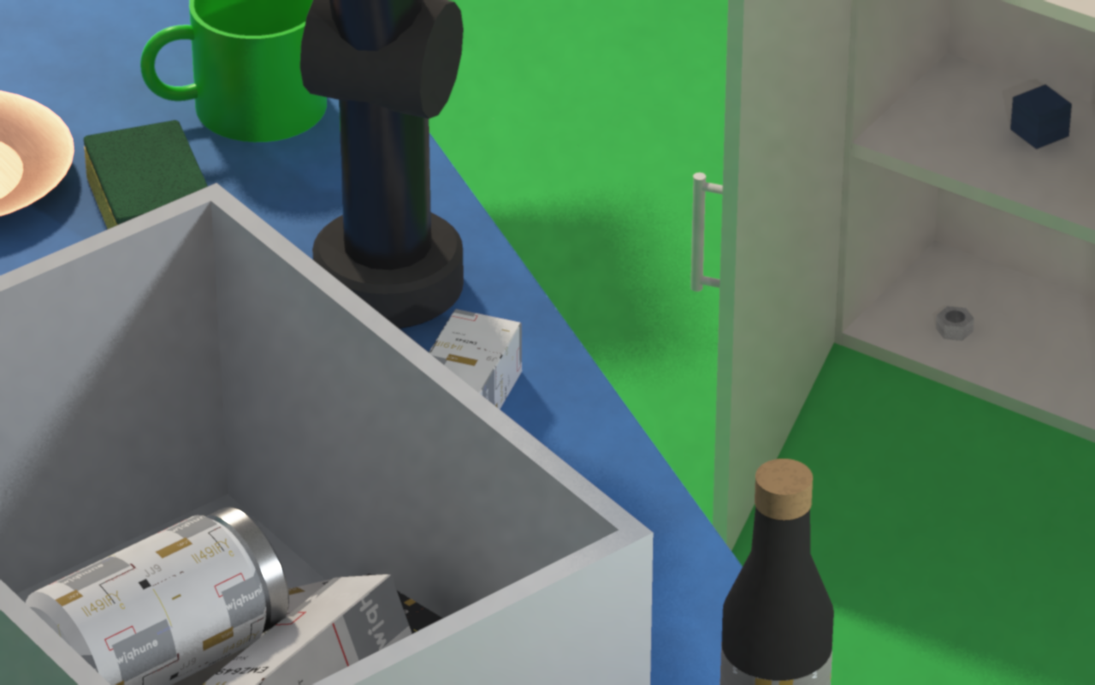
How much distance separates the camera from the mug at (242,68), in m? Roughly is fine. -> 2.9
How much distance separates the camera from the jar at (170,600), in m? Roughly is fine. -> 2.3
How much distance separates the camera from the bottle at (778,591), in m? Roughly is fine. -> 2.3
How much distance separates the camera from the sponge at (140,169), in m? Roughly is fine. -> 2.8
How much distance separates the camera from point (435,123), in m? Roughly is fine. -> 4.6
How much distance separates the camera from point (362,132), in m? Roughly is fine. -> 2.7
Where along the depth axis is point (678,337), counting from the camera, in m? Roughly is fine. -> 4.3
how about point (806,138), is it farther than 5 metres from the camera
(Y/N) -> N.
